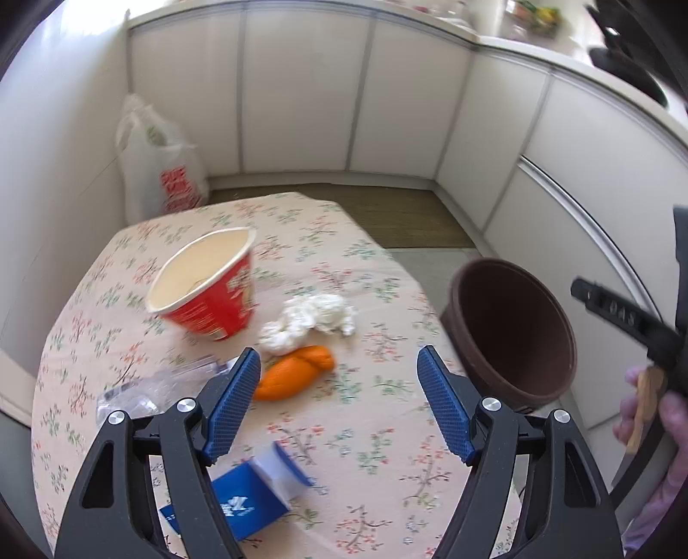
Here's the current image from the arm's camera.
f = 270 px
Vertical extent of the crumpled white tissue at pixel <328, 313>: 1.7 inches
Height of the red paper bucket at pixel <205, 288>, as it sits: 3.6 inches
